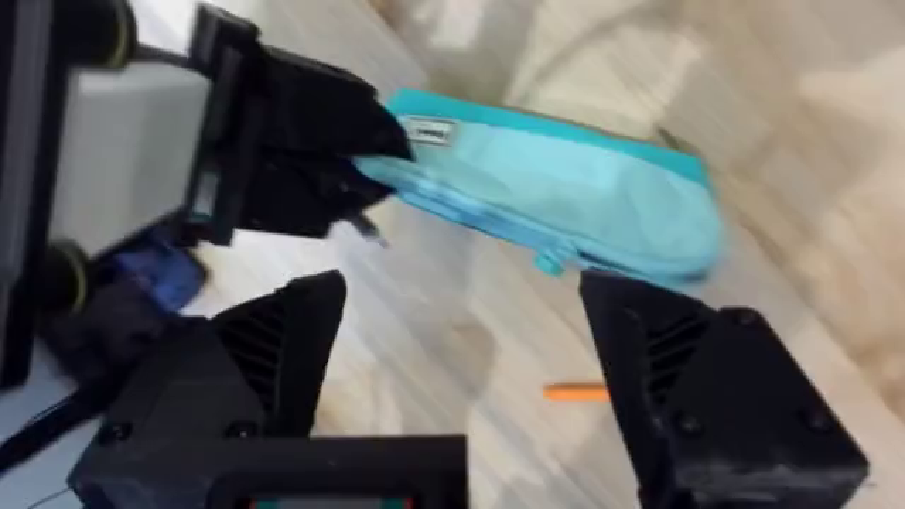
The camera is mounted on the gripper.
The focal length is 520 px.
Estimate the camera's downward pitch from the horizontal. 60°.
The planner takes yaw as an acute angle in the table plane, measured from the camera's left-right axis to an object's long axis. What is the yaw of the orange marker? 15°.
